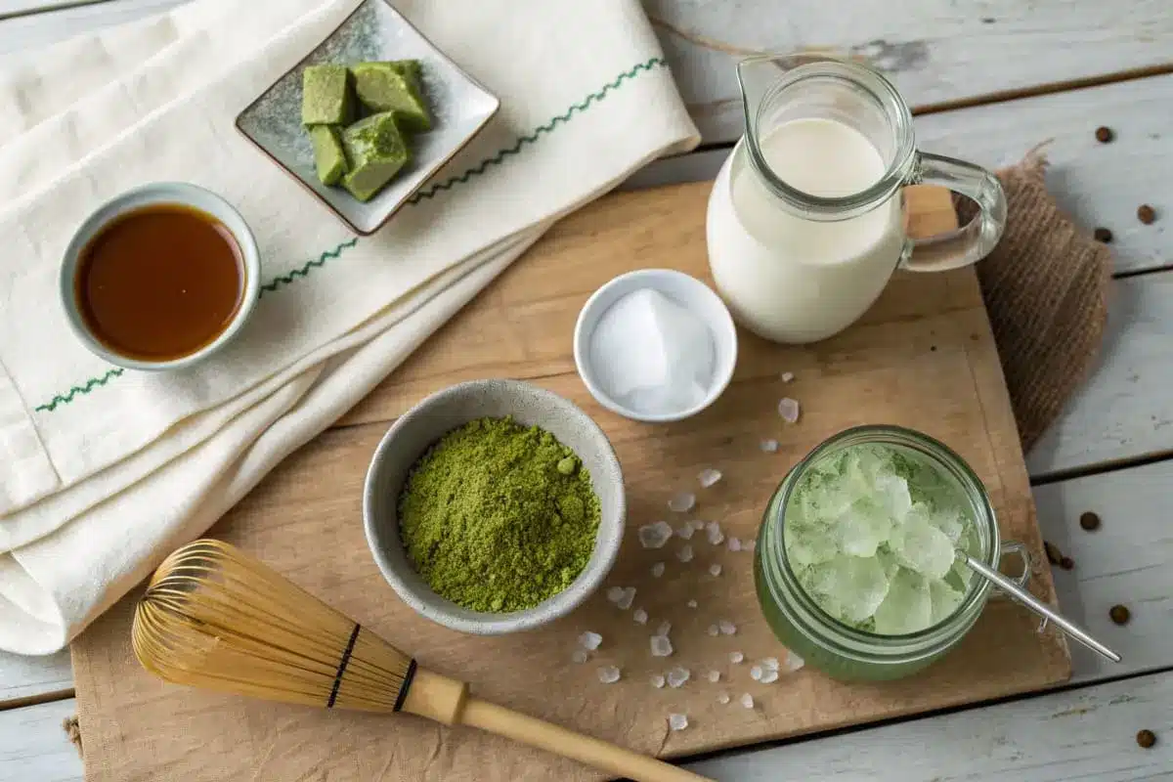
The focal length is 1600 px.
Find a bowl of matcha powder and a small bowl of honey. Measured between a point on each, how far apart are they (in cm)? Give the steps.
Bowl of matcha powder: pixel (494, 506), depth ~ 64.5 cm
Small bowl of honey: pixel (160, 276), depth ~ 68.8 cm
Gap across the image ~ 17.4 cm
Depth gap = 68.8 - 64.5 = 4.3 cm
Distance = sqrt(gap across the image**2 + depth gap**2) = sqrt(17.4**2 + 4.3**2) = 17.9 cm
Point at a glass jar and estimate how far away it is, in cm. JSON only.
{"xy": [841, 636], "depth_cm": 60.2}
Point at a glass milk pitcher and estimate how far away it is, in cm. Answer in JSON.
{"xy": [828, 198], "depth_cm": 59.7}
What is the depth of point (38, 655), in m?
0.682
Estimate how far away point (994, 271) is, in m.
0.741
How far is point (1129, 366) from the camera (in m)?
0.745
